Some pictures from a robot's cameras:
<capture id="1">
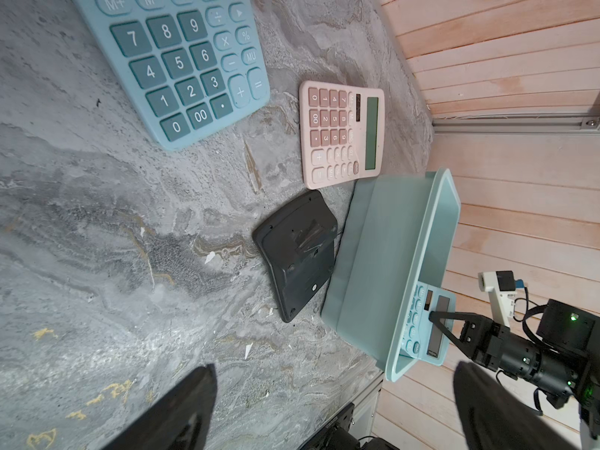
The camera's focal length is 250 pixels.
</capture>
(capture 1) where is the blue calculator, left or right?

left

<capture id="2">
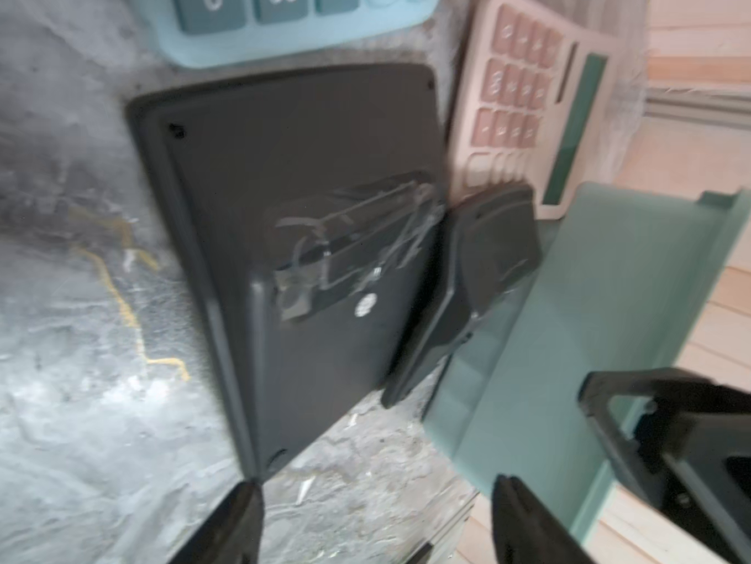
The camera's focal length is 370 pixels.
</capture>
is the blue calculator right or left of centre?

left

